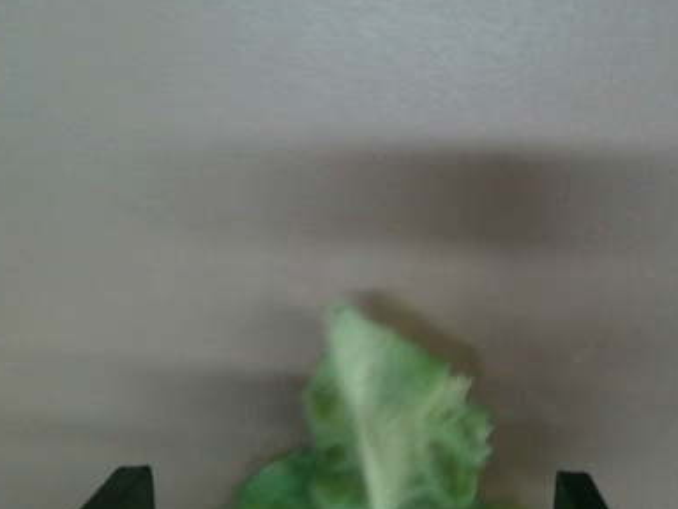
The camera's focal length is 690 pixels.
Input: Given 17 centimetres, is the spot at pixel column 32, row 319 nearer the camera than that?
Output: no
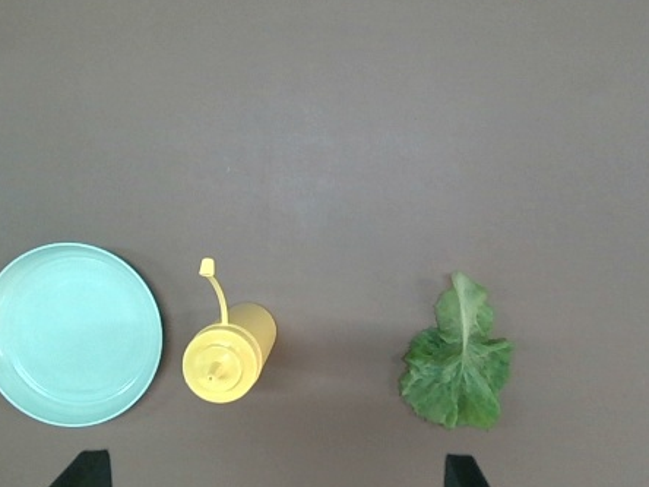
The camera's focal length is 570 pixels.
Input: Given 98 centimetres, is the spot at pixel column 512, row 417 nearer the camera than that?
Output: yes
